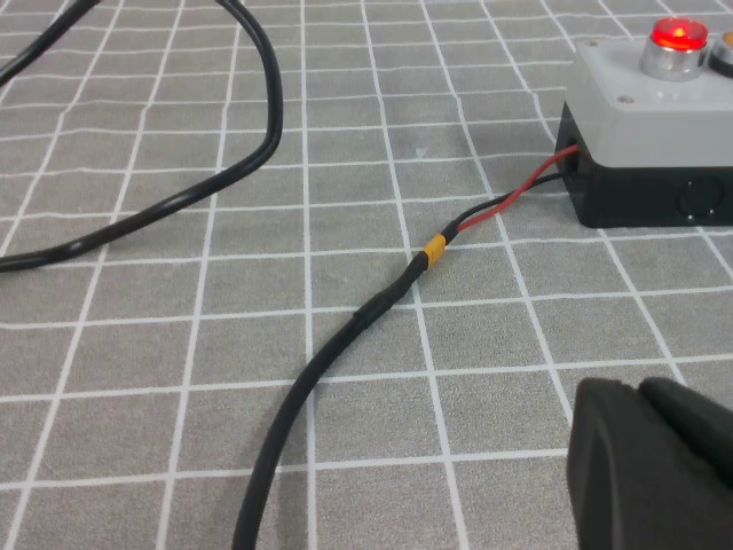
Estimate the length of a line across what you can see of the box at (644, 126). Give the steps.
Real size: about 8.5 cm
Opposite edges: (644, 42), (644, 226)
Size in pixels = 226 - 42 = 184 px
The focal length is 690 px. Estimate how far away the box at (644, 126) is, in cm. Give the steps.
Depth = focal length * real size / size in pixels = 690 * 8.5 / 184 = 31.9 cm
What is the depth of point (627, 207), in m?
0.34
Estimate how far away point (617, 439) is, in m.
0.10
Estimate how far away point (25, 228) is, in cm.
35.0
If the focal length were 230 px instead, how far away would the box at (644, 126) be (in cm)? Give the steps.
Depth = focal length * real size / size in pixels = 230 * 8.5 / 184 = 10.6 cm
